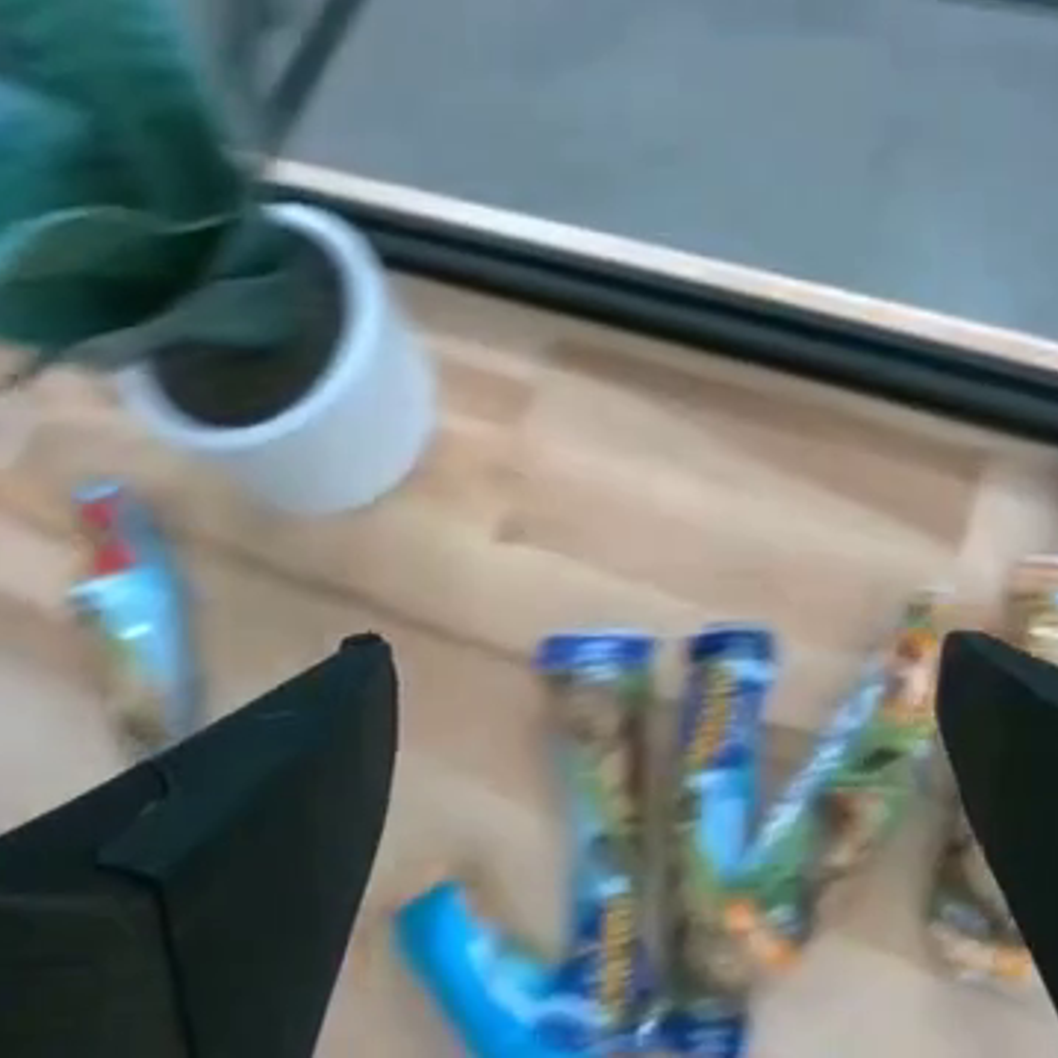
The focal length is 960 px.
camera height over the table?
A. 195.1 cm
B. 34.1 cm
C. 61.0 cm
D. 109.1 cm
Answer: B. 34.1 cm
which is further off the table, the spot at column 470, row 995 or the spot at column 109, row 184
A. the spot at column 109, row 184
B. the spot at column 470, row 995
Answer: A. the spot at column 109, row 184
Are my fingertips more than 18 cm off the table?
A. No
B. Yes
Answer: B. Yes
